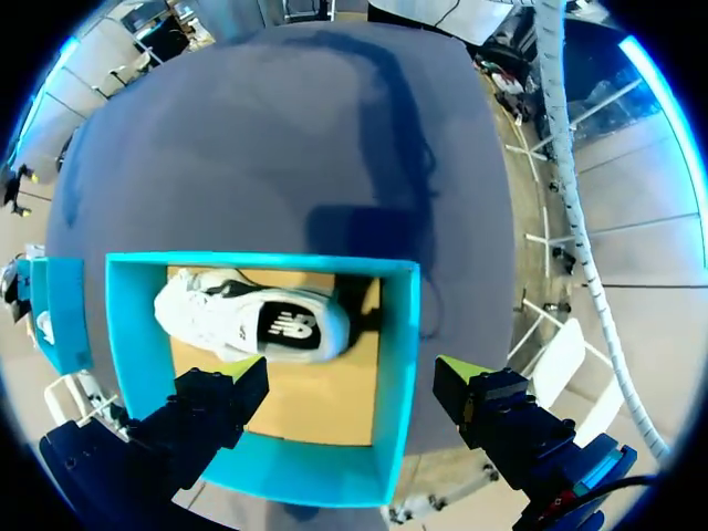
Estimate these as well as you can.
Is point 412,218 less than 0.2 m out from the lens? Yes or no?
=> no
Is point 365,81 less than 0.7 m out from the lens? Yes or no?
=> yes
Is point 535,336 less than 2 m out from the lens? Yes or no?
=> yes
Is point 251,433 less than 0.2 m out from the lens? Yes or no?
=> no
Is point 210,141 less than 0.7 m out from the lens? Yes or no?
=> yes
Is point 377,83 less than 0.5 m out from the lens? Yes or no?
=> yes
